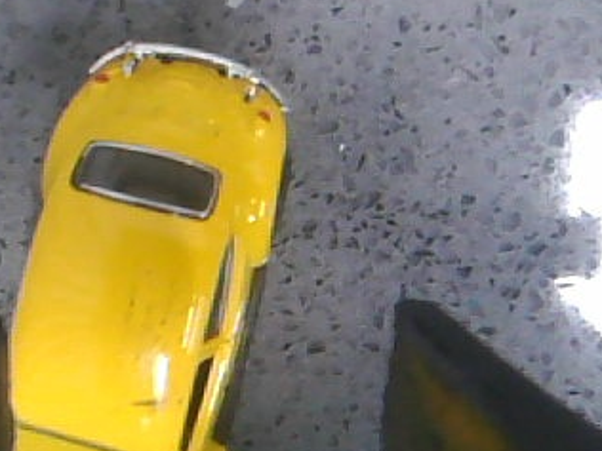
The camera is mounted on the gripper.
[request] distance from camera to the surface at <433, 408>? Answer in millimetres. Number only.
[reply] 100
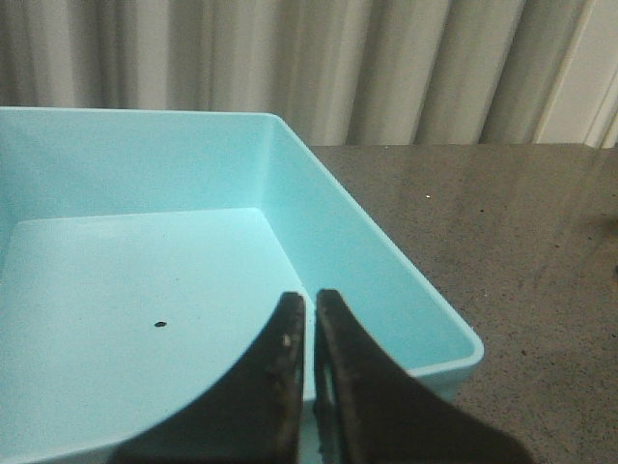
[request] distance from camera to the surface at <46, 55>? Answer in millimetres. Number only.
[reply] 545
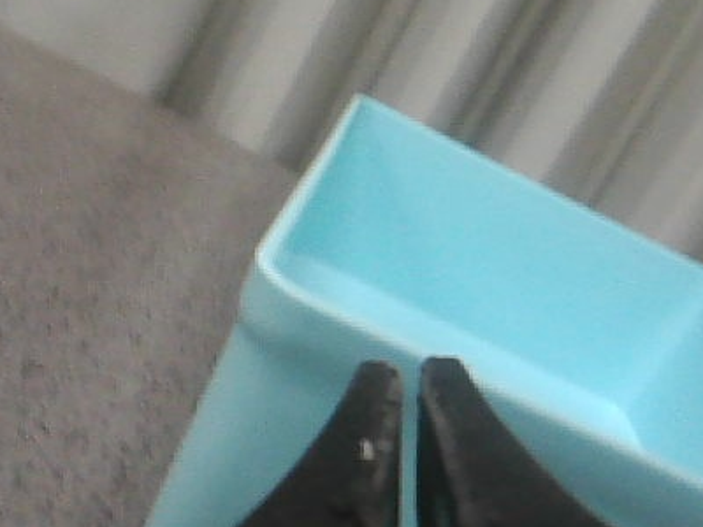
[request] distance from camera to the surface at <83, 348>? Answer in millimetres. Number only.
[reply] 315
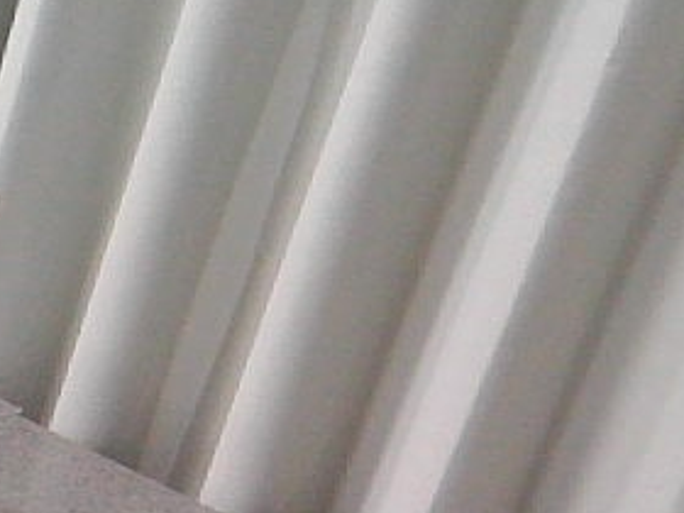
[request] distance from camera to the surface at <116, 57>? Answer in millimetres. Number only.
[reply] 838
